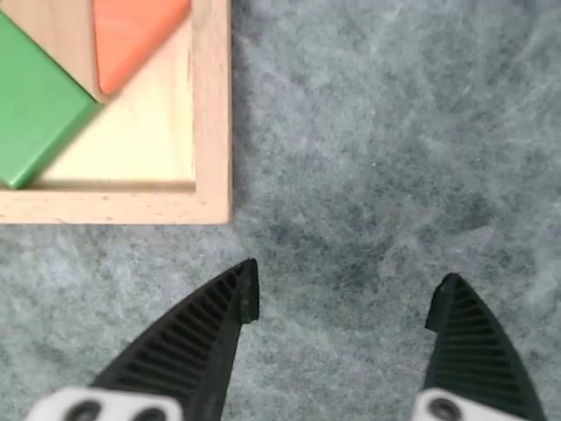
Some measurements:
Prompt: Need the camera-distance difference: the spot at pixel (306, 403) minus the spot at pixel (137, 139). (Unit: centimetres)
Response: 2.3 centimetres

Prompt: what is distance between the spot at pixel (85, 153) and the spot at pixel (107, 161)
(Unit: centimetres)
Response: 0.7 centimetres

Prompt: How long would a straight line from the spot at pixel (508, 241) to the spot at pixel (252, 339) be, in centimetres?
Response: 9.5 centimetres

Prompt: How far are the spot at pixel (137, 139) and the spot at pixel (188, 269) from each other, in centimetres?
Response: 4.5 centimetres

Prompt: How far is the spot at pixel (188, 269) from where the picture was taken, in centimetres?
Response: 13.4 centimetres

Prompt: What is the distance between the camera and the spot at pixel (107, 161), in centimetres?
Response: 12.3 centimetres

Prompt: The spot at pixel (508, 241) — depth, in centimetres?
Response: 13.6 centimetres

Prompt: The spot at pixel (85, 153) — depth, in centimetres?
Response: 12.2 centimetres

